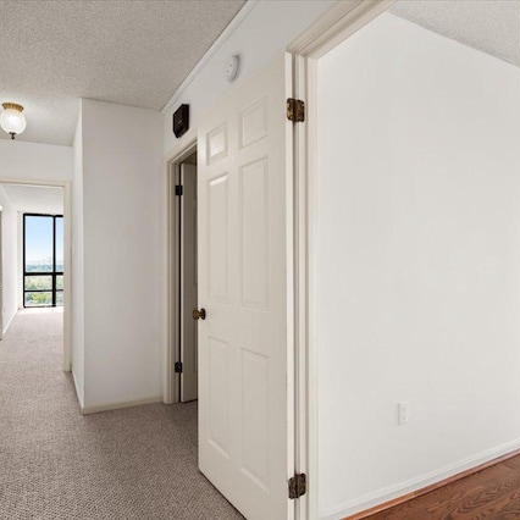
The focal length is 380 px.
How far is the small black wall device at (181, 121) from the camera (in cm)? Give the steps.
Opposite edges: (180, 104), (180, 137)
Real span ≈ 24.3 cm
Apparent span = 137 - 104 = 33 px
Depth = focal length * real span / apparent span = 380 * 24.3 / 33 = 279.8 cm
